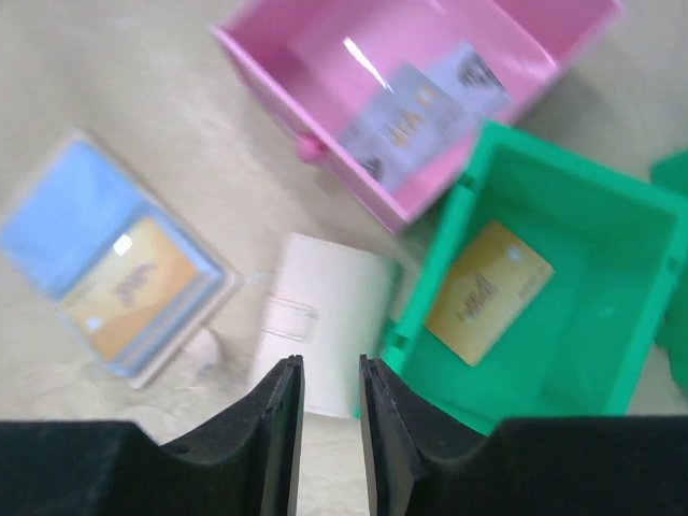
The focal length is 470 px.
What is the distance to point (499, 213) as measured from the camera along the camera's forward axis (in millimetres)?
317

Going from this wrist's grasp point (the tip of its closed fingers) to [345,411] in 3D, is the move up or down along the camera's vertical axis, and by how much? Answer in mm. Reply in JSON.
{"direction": "down", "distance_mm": 56}

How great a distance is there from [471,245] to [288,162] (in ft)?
0.450

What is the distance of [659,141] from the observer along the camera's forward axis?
1.056 feet

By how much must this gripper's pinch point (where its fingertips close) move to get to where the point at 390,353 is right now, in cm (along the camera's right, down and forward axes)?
(2.8, 1.1, 9.1)

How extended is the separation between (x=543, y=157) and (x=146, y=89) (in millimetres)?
267

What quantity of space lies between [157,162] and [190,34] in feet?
0.312

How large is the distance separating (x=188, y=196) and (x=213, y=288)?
0.067 meters

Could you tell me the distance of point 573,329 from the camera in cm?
30.4

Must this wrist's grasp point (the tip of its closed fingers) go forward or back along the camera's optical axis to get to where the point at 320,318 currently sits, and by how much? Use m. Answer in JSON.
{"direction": "forward", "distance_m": 0.139}

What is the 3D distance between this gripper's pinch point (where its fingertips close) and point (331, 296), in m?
0.140

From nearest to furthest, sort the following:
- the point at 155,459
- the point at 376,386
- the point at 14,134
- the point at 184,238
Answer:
the point at 155,459 → the point at 376,386 → the point at 184,238 → the point at 14,134

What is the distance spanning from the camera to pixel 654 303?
0.772 ft

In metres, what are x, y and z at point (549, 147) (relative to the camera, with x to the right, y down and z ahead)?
(0.106, -0.057, 0.242)

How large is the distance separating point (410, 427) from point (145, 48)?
1.124 ft

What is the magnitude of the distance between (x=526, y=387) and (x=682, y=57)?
25.4 centimetres

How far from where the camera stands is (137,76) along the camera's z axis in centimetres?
33.0

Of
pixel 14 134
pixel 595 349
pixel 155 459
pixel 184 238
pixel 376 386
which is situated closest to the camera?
pixel 155 459

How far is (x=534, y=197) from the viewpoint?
0.292 m

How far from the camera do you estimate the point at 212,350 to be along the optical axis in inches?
12.48

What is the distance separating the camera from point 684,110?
1.062 feet

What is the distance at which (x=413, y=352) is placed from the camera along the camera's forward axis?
1.023 ft

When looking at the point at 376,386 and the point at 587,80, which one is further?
the point at 587,80

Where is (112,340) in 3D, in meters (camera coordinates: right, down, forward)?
(-0.151, 0.054, 0.299)

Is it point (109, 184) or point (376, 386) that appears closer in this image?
point (376, 386)

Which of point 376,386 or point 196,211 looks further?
point 196,211

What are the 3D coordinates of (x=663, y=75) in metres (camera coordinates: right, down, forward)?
(0.223, -0.127, 0.326)
